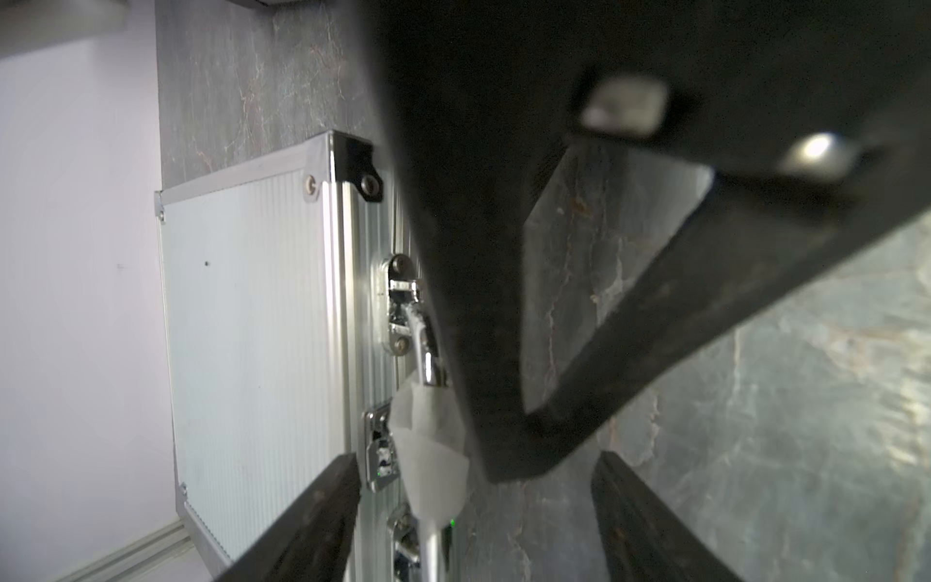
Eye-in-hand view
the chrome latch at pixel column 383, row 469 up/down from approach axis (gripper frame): 2.2cm down
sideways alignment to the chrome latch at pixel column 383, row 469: 3.2cm to the left
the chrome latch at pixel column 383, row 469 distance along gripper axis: 1.6cm
